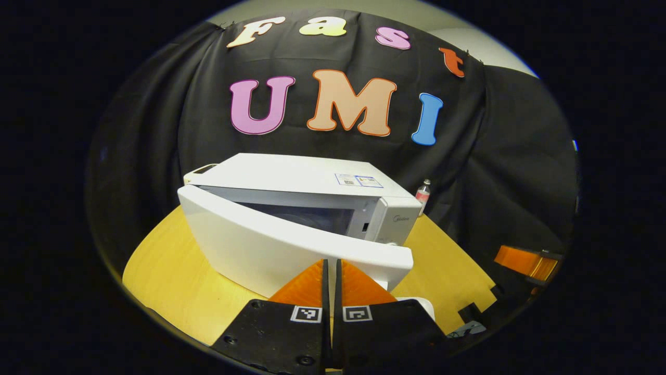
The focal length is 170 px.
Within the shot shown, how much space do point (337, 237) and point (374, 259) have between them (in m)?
0.04

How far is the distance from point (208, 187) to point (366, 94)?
621mm

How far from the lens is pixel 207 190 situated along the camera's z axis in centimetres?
21.5

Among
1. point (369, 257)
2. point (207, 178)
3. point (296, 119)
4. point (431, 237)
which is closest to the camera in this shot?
point (369, 257)

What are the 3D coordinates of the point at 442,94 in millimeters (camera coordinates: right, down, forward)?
(512, -517, 524)

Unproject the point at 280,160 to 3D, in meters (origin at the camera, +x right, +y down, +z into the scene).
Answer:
(-0.129, -0.085, 0.384)

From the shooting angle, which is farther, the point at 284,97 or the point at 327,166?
the point at 284,97

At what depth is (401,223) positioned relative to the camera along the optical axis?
26.3 cm

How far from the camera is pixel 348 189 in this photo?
0.27 meters

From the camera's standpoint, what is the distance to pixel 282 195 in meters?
0.24

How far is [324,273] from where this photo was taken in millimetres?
113

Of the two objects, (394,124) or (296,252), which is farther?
(394,124)

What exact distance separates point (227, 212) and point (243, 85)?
2.333ft

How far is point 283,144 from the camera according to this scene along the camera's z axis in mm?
634

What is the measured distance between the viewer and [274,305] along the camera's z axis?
0.07 m

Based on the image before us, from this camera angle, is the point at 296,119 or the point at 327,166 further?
the point at 296,119

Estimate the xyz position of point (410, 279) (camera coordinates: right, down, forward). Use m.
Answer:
(0.201, 0.258, 0.339)

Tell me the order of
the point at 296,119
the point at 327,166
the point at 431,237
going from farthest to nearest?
the point at 296,119
the point at 431,237
the point at 327,166

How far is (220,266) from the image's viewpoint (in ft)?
0.77

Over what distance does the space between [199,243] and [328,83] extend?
679 mm

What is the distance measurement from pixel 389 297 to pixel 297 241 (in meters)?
0.09

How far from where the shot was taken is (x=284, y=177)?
0.939 feet

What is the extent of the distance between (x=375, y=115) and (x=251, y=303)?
2.260 ft
